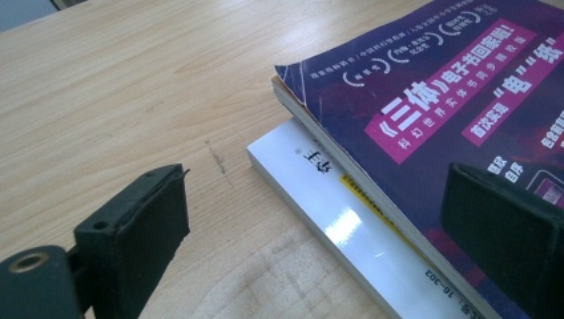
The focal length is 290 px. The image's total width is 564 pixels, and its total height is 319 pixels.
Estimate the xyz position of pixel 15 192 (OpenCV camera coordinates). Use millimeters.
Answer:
(-169, 20, 180)

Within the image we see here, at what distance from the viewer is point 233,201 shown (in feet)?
0.54

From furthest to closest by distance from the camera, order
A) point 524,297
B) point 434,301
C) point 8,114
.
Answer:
point 8,114 → point 434,301 → point 524,297

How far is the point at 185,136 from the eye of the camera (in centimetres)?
19.2

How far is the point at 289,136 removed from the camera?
0.16m

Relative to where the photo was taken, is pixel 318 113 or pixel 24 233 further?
pixel 24 233

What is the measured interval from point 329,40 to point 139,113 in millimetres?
158

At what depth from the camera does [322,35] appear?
0.785 ft

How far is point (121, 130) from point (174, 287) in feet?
0.39

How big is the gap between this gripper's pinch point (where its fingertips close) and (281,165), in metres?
0.04

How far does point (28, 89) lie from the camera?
236mm

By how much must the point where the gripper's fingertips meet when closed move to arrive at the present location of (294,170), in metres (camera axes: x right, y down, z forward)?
(-0.004, -0.002, 0.036)

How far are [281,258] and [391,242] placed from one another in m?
0.05

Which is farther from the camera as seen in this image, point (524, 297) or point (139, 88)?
point (139, 88)

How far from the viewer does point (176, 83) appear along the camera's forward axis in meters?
0.22

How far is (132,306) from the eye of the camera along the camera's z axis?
0.210 feet

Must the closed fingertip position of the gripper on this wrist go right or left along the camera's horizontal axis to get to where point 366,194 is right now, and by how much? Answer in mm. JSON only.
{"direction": "right", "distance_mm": 29}

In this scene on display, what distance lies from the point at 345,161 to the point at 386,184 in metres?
0.02

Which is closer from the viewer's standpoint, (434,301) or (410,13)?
(434,301)

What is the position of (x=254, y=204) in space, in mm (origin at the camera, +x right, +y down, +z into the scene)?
(-16, 24, 161)

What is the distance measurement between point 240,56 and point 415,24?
0.426 ft

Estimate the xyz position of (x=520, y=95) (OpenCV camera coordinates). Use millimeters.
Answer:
(121, -33, 145)

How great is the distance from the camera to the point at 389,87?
0.15 meters

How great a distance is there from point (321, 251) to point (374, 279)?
0.03 m

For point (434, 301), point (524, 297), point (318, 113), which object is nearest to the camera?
point (524, 297)

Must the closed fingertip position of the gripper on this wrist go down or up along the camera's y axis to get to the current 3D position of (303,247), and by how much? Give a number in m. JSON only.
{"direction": "down", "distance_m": 0.037}

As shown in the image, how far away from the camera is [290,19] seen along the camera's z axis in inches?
10.04
